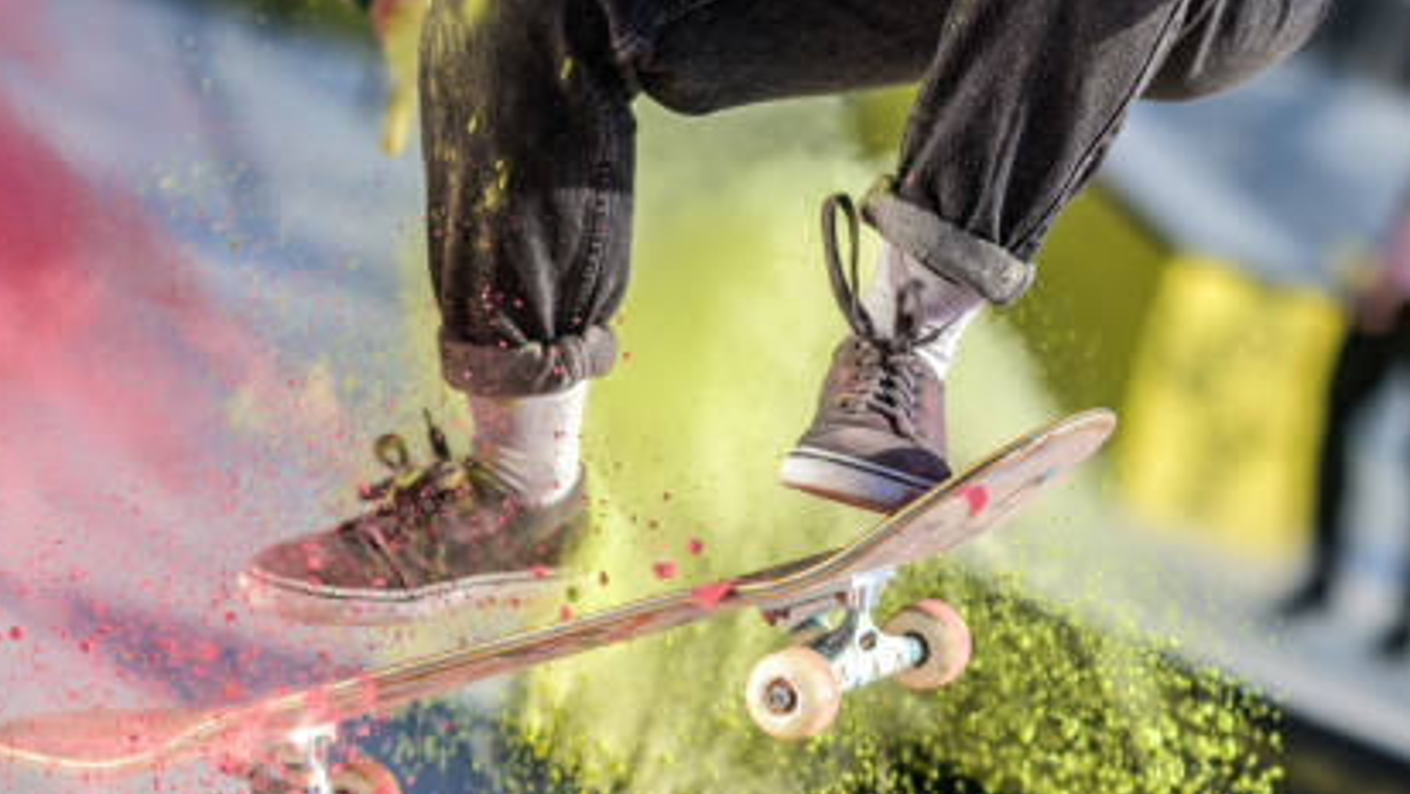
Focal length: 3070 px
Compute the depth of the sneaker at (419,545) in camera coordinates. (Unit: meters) About 2.115 meters.
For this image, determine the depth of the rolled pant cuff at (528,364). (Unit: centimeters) About 202.5 centimeters.
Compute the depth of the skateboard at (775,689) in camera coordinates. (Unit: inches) About 79.8 inches.
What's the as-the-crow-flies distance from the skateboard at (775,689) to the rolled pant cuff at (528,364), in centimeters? About 26.9 centimeters.
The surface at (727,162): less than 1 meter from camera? No.
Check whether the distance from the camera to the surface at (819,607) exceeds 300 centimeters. No.
